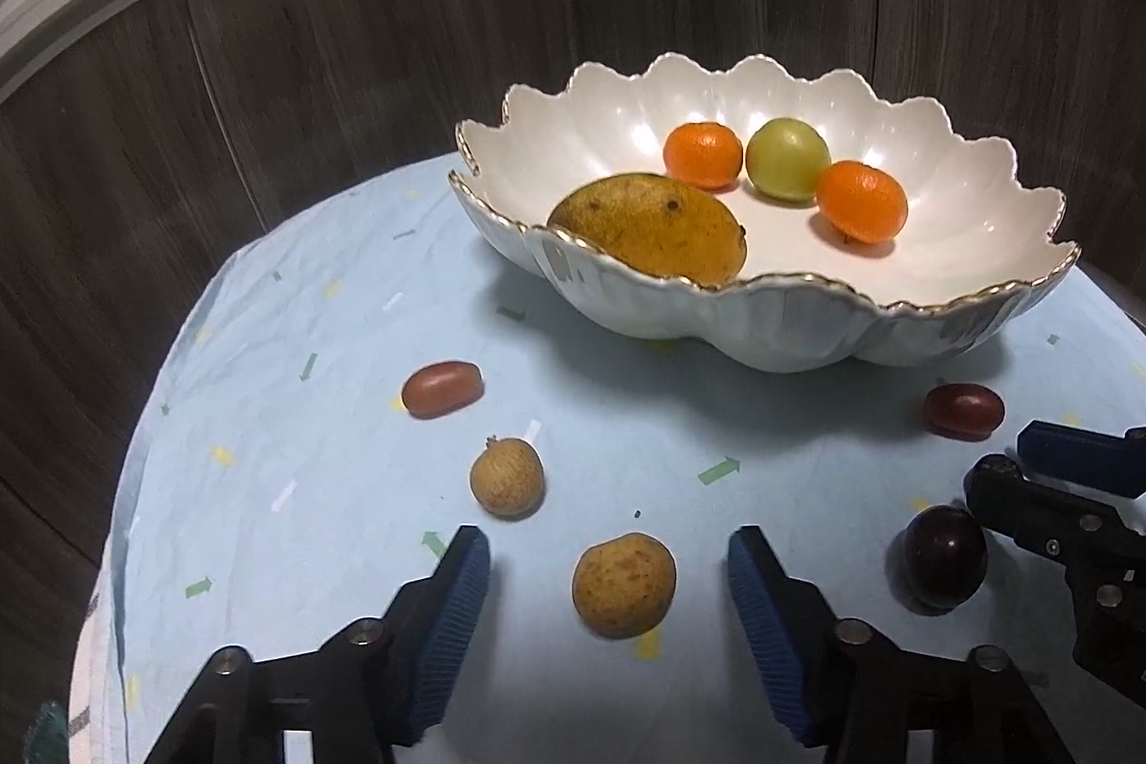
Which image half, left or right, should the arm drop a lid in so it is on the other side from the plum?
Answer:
left
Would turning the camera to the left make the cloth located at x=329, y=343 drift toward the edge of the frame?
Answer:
no
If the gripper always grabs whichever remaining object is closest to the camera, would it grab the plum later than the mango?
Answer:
no
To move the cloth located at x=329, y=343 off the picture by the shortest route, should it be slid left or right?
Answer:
left
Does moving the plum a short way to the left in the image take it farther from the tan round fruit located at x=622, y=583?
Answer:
no
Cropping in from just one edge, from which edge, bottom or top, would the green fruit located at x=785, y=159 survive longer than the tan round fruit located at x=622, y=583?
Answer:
bottom
